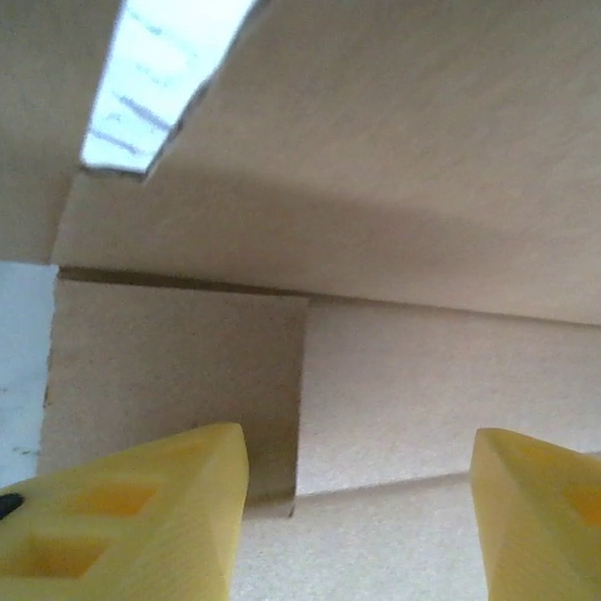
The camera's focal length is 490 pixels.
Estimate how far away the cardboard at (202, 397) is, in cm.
9.0
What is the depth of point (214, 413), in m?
0.095
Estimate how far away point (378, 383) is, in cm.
12.0
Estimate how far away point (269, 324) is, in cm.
9.9
